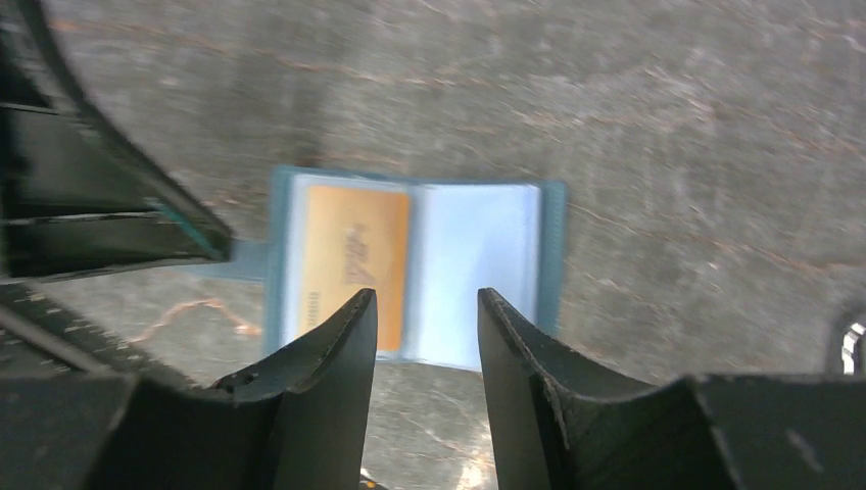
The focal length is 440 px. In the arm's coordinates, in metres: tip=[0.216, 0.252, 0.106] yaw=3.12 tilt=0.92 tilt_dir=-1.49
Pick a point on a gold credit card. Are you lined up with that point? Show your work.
Gold credit card: at (355, 234)
Going straight down, the gripper lands at: (449, 283)
Error right in the picture ≈ -0.049 m
Error up in the picture ≈ 0.026 m
Picture right, in the arm's axes = (cos(yaw), sin(yaw)) = (cos(3.12), sin(3.12)) = (-1.000, 0.022)
Picture up, in the arm's axes = (-sin(yaw), cos(yaw)) = (-0.022, -1.000)
Move = error right × picture right + error up × picture up = -0.049 × (-1.000, 0.022) + 0.026 × (-0.022, -1.000) = (0.048, -0.027) m
Target = tip + move = (0.216, 0.252) + (0.048, -0.027) = (0.264, 0.225) m
Distance to move = √(0.048² + (-0.027)²) = 0.055 m
Lined up (within 0.02 m)? 0.055 ≥ 0.02, so no
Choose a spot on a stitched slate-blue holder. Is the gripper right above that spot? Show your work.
Stitched slate-blue holder: at (259, 264)
Going straight down, the gripper lands at: (449, 283)
Error right in the picture ≈ -0.115 m
Error up in the picture ≈ 0.010 m
Picture right, in the arm's axes = (cos(yaw), sin(yaw)) = (cos(3.12), sin(3.12)) = (-1.000, 0.022)
Picture up, in the arm's axes = (-sin(yaw), cos(yaw)) = (-0.022, -1.000)
Move = error right × picture right + error up × picture up = -0.115 × (-1.000, 0.022) + 0.010 × (-0.022, -1.000) = (0.115, -0.013) m
Target = tip + move = (0.216, 0.252) + (0.115, -0.013) = (0.331, 0.239) m
Distance to move = √(0.115² + (-0.013)²) = 0.116 m
Lined up (within 0.02 m)? 0.116 ≥ 0.02, so no
